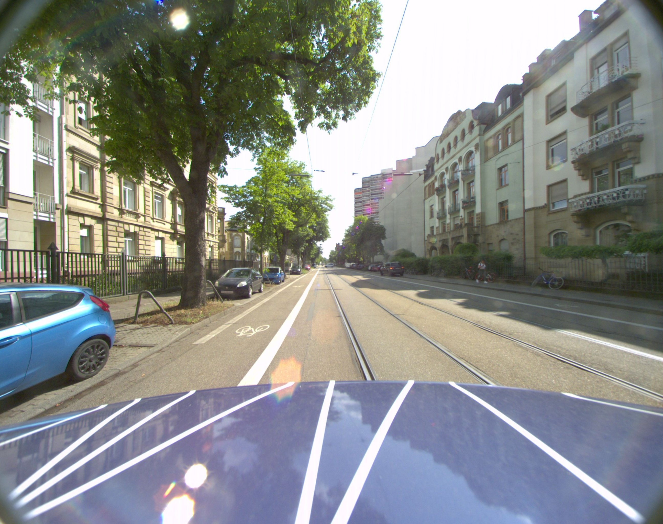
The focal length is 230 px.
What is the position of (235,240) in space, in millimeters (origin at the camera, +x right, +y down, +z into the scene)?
(-17826, -4474, 42474)

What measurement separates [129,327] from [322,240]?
4714 cm

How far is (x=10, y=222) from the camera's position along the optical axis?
421 inches

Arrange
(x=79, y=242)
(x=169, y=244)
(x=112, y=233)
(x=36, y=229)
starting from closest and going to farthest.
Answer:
(x=36, y=229) < (x=79, y=242) < (x=112, y=233) < (x=169, y=244)

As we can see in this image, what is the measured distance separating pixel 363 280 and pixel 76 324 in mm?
19126

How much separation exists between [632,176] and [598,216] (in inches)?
98.7

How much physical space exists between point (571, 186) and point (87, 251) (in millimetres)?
32667

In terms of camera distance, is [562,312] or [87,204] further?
[87,204]

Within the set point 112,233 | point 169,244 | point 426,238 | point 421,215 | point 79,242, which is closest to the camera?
point 79,242

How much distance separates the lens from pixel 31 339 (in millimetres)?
2813

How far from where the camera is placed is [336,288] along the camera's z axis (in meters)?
15.4

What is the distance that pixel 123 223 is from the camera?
16602 millimetres

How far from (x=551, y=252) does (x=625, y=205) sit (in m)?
4.33

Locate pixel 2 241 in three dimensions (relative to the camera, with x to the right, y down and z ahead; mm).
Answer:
(-14827, -1024, 10455)

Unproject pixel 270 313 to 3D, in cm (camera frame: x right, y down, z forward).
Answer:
(-225, 175, 839)

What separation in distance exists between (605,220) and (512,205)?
7.89m

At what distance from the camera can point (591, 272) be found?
15.0m

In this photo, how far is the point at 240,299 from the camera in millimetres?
11436

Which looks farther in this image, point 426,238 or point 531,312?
point 426,238

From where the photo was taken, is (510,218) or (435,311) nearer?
(435,311)

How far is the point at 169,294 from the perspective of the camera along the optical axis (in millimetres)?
12586

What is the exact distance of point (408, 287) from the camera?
1545 cm

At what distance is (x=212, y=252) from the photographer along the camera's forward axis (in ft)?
99.3
